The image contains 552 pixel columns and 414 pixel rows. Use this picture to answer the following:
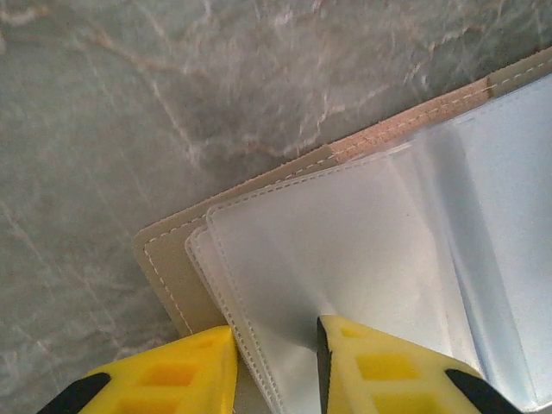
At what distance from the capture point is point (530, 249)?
97mm

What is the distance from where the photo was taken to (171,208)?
91mm

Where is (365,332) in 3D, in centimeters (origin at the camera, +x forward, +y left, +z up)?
(7.9, -2.2, -2.9)

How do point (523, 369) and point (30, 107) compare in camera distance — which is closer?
point (30, 107)

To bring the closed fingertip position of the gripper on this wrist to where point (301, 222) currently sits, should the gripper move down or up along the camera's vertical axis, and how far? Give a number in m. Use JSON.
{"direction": "up", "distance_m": 0.031}

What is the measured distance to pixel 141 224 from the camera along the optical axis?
0.091 m

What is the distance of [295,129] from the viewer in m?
0.089

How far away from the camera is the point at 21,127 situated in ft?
0.275

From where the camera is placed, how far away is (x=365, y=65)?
8.7 cm

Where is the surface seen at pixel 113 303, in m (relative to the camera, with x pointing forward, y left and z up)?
(0.095, 0.045, -0.027)

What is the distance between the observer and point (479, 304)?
9.9 cm

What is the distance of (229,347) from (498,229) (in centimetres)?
8.0

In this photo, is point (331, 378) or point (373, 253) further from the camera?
point (373, 253)

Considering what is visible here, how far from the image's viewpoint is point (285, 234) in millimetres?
92

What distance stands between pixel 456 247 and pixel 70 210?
0.106 m

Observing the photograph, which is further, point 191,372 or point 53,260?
point 53,260

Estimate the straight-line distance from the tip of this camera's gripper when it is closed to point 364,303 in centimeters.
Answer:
2.6

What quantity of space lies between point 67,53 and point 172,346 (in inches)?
2.91

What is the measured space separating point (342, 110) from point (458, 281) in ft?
0.194

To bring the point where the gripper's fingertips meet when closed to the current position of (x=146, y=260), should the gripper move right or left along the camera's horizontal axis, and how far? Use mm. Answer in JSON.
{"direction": "left", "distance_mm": 36}

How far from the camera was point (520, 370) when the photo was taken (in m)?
0.105

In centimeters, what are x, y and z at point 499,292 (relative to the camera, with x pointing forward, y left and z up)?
(9.9, -6.7, -2.5)

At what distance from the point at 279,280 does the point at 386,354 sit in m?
0.033

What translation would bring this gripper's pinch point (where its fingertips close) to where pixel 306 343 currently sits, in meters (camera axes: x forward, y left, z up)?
(0.003, -0.009, -0.004)
